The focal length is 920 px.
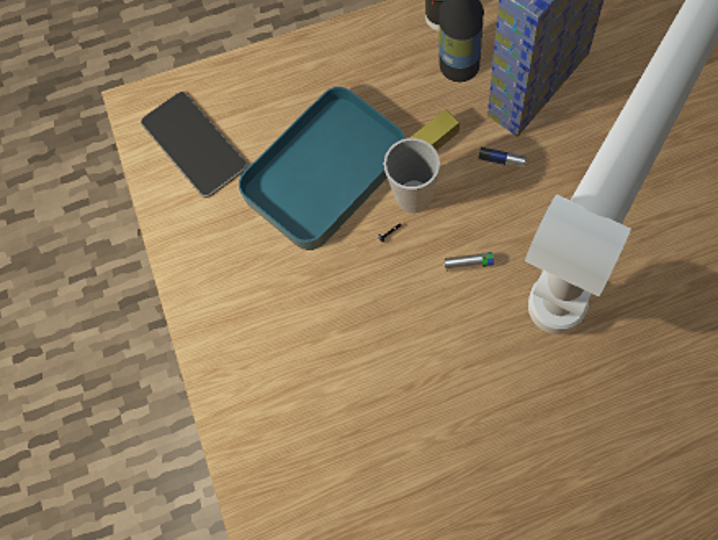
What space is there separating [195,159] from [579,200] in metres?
0.730

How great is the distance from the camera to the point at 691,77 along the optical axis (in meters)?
0.787

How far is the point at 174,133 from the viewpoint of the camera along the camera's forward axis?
1330 millimetres

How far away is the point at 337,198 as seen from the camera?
1.284 m

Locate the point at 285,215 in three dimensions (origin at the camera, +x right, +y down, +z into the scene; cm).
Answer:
(-10.0, -7.6, 128.3)

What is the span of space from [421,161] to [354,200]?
10.5 cm

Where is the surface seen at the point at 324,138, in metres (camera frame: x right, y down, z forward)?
(-0.048, -0.187, 1.314)

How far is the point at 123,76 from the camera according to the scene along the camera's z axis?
7.254 feet

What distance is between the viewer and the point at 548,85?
4.098ft

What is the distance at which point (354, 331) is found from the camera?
1228 millimetres

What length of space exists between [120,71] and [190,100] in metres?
0.955

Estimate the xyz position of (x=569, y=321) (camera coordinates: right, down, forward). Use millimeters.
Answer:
(270, 67, 1171)

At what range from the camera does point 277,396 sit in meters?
1.210

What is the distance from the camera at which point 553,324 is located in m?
1.172

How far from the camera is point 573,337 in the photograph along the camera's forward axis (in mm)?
1199
